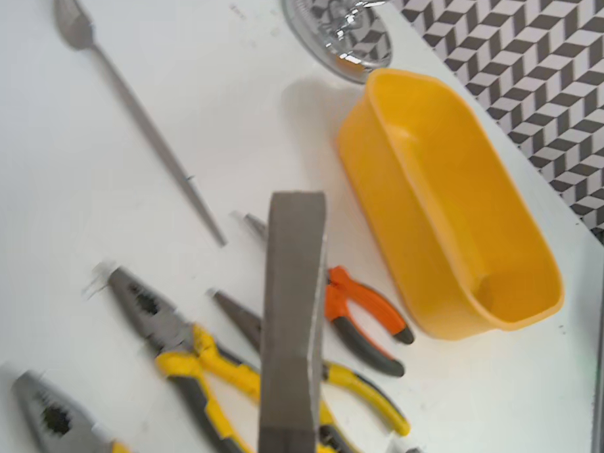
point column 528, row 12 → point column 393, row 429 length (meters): 0.583
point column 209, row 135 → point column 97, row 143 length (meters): 0.093
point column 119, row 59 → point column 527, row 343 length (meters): 0.459
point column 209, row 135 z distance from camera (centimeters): 36.1
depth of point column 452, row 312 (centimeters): 36.4
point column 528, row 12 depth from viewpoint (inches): 25.9
